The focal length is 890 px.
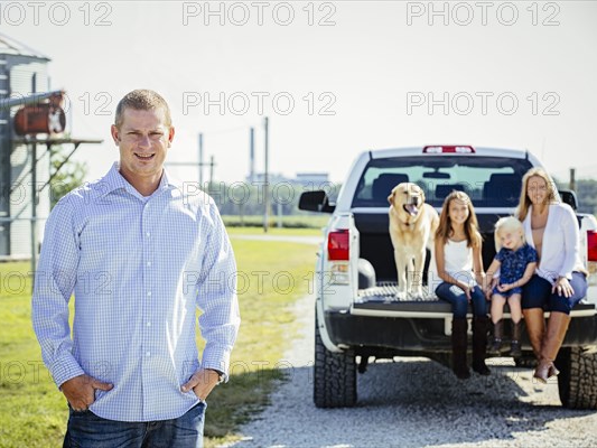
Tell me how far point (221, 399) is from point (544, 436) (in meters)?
2.85

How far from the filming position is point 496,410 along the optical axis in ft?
24.2

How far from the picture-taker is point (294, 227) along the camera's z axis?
230 feet

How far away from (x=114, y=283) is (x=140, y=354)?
0.27 m

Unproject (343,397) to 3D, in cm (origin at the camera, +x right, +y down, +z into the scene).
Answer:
(36, 141, 729)

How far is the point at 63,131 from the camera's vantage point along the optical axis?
34064mm

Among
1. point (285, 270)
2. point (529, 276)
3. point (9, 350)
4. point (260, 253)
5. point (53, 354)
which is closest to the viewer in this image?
point (53, 354)

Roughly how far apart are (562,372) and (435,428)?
1363 millimetres

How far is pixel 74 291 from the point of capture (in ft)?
10.5

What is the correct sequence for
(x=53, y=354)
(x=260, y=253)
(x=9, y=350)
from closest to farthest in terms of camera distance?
(x=53, y=354)
(x=9, y=350)
(x=260, y=253)

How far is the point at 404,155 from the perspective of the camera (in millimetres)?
7768

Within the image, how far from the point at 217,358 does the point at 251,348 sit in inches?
309

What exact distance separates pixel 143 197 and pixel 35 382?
5.88 metres

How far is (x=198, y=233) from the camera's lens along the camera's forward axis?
3306 millimetres

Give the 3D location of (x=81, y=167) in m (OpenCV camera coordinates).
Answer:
(-12.91, -3.36, 53.07)

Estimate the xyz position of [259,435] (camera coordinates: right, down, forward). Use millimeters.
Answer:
(-286, 1539, 6522)

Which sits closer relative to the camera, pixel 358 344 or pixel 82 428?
pixel 82 428

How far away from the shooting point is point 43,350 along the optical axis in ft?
10.3

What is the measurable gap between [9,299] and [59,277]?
1543 cm

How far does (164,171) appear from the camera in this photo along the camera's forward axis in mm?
3424

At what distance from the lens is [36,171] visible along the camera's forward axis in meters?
34.5

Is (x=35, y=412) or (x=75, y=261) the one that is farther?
(x=35, y=412)
